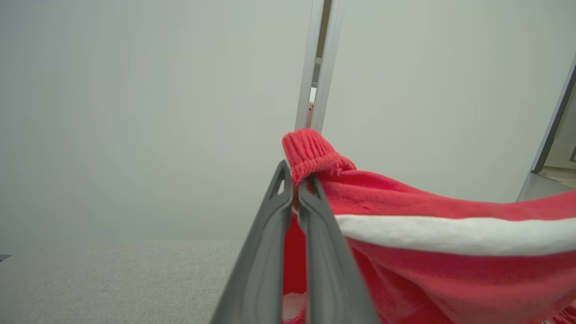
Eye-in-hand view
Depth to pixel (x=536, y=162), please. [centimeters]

87.9 cm

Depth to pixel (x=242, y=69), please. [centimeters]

59.0 cm

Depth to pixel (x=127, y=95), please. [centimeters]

55.8 cm

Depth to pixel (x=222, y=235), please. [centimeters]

71.8 cm

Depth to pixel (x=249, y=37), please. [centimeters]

57.0 cm

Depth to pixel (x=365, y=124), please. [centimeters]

69.1 cm

